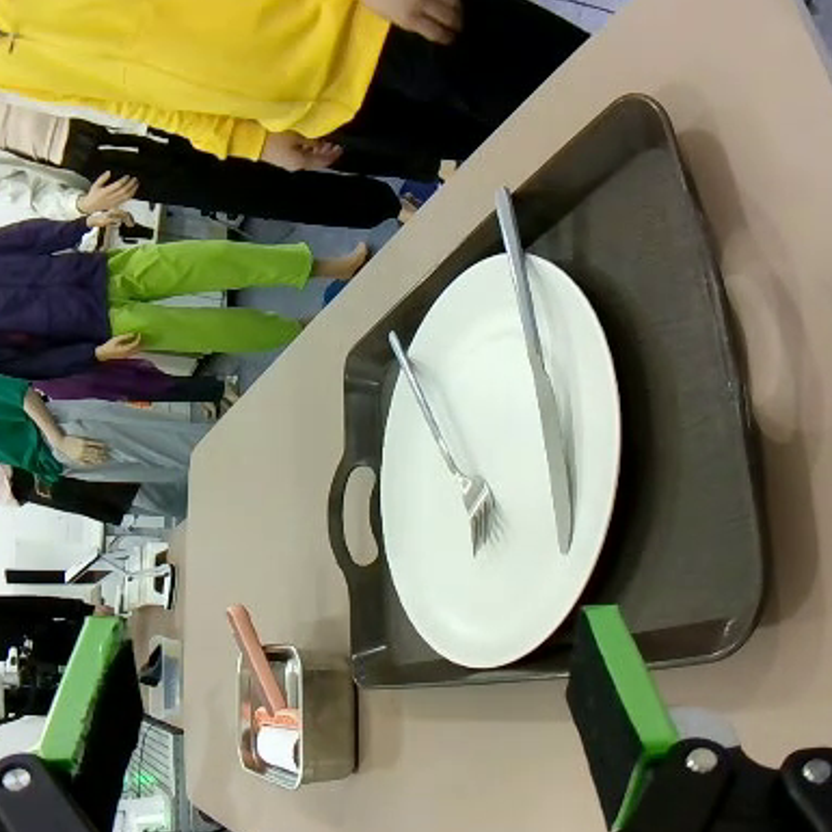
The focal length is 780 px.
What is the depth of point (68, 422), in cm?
252.5
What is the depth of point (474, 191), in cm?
57.8
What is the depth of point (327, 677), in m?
0.64
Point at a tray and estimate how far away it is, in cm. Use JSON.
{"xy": [612, 208], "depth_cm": 42.5}
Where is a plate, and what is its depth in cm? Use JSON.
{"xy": [482, 608], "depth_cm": 47.0}
